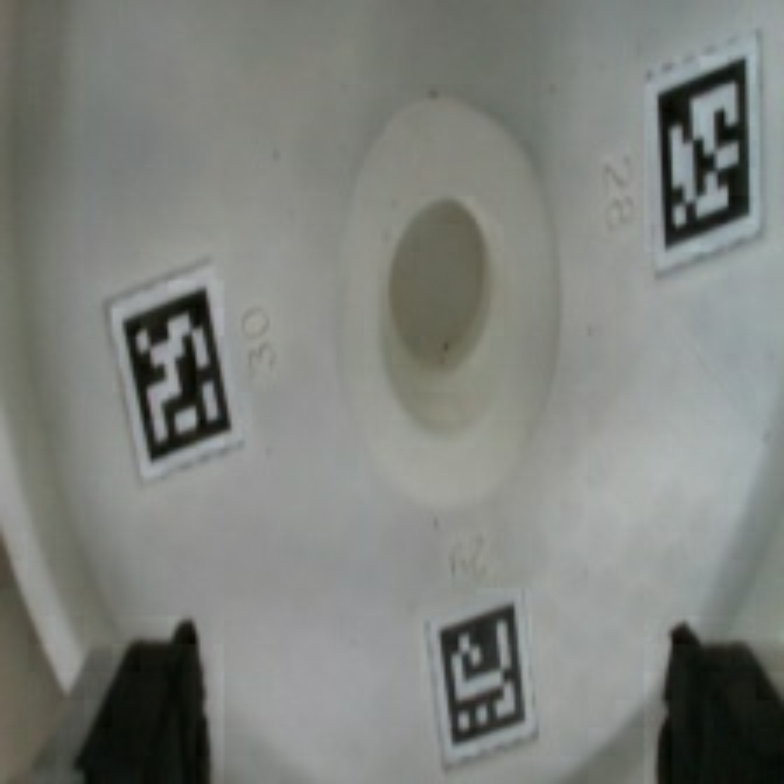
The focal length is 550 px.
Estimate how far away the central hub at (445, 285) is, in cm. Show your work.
Physical size ~ 2.2 cm
Endpoints: (390, 285), (484, 285)
Size in the image = 484 - 390 = 94 px
Distance = focal length * physical size / size in the image = 550 * 2.2 / 94 = 12.9 cm
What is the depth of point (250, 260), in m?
0.127
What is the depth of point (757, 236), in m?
0.129
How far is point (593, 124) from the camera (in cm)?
12.5
